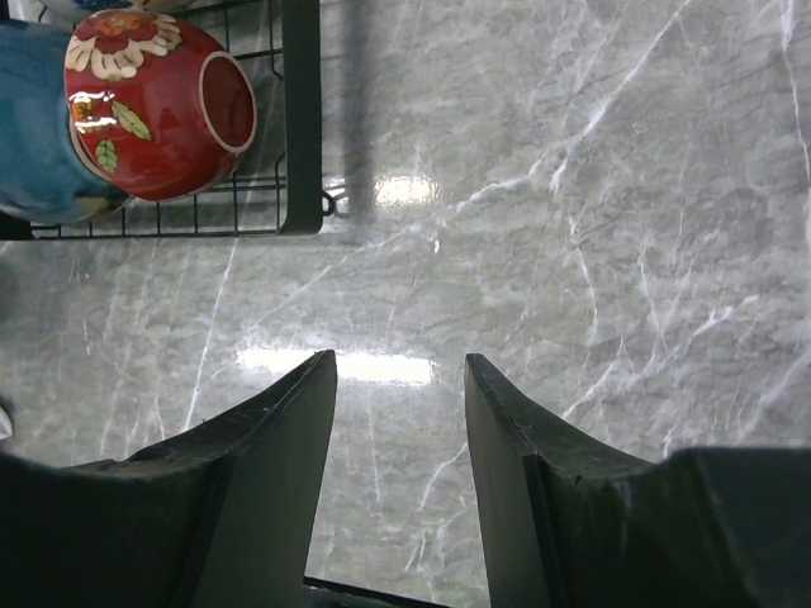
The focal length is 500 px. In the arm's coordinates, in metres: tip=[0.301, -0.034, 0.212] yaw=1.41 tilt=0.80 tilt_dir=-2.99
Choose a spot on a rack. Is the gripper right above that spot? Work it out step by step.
Rack: pixel (274, 195)
Where the gripper would land: (501, 293)
Error right in the image ≈ -0.173 m
Error up in the image ≈ 0.070 m
Image right, in the arm's axes = (cos(yaw), sin(yaw)) = (cos(1.41), sin(1.41)) = (0.160, 0.987)
Image up, in the arm's axes = (-sin(yaw), cos(yaw)) = (-0.987, 0.160)
Move = error right * image right + error up * image up = -0.173 * (0.160, 0.987) + 0.070 * (-0.987, 0.160) = (-0.097, -0.160) m
New position = tip + move = (0.301, -0.034) + (-0.097, -0.160) = (0.204, -0.194) m
Length of the move = sqrt((-0.097)^2 + (-0.160)^2) = 0.187 m
Lined up (within 0.02 m)? 0.187 >= 0.02, so no
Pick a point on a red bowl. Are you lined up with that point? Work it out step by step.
Red bowl: pixel (161, 101)
Where the gripper would land: (501, 293)
Error right in the image ≈ -0.172 m
Error up in the image ≈ 0.114 m
Image right, in the arm's axes = (cos(yaw), sin(yaw)) = (cos(1.41), sin(1.41)) = (0.160, 0.987)
Image up, in the arm's axes = (-sin(yaw), cos(yaw)) = (-0.987, 0.160)
Move = error right * image right + error up * image up = -0.172 * (0.160, 0.987) + 0.114 * (-0.987, 0.160) = (-0.140, -0.152) m
New position = tip + move = (0.301, -0.034) + (-0.140, -0.152) = (0.161, -0.186) m
Length of the move = sqrt((-0.140)^2 + (-0.152)^2) = 0.207 m
Lined up (within 0.02 m)? 0.207 >= 0.02, so no
